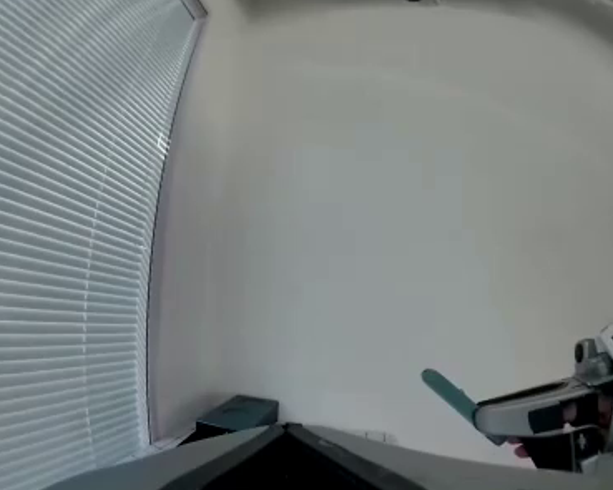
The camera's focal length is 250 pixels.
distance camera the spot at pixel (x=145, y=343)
approx. 494 mm
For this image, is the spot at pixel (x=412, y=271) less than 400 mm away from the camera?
nope
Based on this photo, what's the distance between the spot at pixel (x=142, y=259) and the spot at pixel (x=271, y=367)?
approx. 488 mm
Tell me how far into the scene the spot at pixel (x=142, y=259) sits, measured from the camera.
approx. 554 mm
